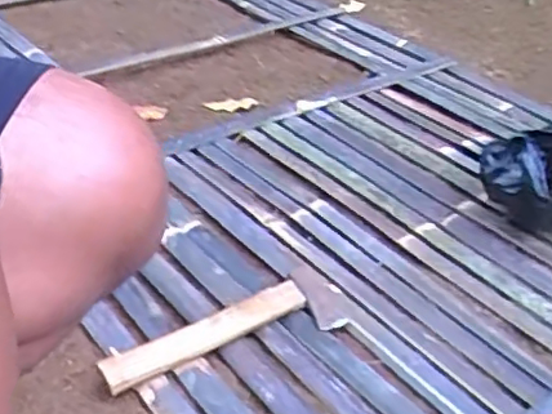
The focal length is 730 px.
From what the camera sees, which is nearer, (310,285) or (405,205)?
(310,285)

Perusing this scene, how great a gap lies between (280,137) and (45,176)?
0.815 m

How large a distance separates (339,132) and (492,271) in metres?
0.402

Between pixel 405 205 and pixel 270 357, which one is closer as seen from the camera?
pixel 270 357

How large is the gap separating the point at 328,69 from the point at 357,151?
33.9cm

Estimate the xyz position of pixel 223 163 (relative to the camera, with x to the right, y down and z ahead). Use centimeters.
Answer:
(-8.0, -6.7, 112.1)

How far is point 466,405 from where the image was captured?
71.7 cm

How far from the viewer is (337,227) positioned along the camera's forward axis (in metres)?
0.985

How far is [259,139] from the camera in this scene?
3.832ft

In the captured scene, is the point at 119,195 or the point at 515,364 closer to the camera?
the point at 119,195

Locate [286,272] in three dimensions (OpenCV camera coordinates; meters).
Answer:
(0.013, 0.080, 0.879)

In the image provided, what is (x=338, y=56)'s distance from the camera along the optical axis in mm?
1485

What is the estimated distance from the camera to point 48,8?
1688mm

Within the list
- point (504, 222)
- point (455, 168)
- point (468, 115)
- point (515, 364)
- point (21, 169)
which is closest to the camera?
point (21, 169)

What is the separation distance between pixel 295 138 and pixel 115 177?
0.791 m

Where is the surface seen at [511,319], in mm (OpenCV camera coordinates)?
(274, 131, 837)

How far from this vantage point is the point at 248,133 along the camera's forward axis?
3.871 feet

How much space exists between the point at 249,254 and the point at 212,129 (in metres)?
0.336

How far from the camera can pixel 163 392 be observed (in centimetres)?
72.5

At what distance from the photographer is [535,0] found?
5.775 feet

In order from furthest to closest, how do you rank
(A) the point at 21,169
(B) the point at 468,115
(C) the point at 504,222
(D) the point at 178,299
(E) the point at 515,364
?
(B) the point at 468,115 → (C) the point at 504,222 → (D) the point at 178,299 → (E) the point at 515,364 → (A) the point at 21,169

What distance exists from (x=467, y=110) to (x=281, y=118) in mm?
333

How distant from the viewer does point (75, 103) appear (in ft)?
1.265
